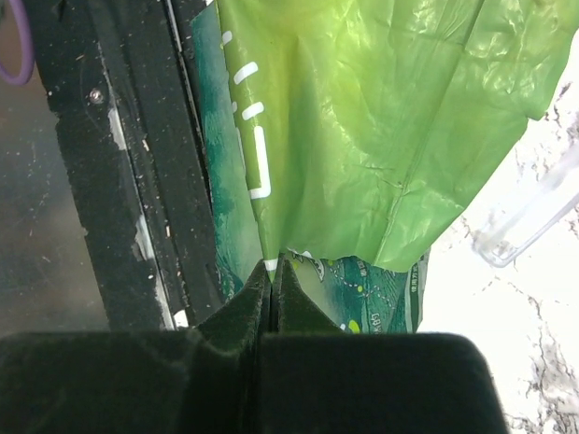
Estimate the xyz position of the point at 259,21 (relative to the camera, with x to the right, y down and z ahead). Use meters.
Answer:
(-0.010, -0.063, 0.118)

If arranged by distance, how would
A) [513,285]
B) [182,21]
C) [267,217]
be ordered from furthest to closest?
[182,21], [513,285], [267,217]

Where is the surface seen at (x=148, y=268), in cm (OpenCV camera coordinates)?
(-12.3, 4.5, 32.1)

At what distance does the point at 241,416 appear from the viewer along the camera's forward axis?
0.062 m

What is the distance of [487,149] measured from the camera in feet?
0.458

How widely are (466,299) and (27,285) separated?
390 mm

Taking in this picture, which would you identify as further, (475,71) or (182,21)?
(182,21)

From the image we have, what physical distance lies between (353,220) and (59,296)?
12.25 inches

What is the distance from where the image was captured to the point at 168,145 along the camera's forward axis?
1.020ft

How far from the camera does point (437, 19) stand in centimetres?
12.4

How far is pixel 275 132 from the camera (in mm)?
118

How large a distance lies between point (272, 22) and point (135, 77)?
0.231 m

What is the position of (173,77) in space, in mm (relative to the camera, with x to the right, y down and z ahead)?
(-97, -116, 304)

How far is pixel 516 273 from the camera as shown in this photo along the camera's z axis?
0.908 ft

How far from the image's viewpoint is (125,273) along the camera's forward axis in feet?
1.068

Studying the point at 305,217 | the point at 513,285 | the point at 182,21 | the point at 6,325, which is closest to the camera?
the point at 305,217

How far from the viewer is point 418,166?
0.486 feet

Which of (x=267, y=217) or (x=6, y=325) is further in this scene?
(x=6, y=325)

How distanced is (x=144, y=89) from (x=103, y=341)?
0.317m

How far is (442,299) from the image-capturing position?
288 millimetres

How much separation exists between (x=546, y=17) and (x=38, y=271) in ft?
1.327

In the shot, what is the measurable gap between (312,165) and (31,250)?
0.322 m

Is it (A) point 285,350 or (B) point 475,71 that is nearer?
(A) point 285,350
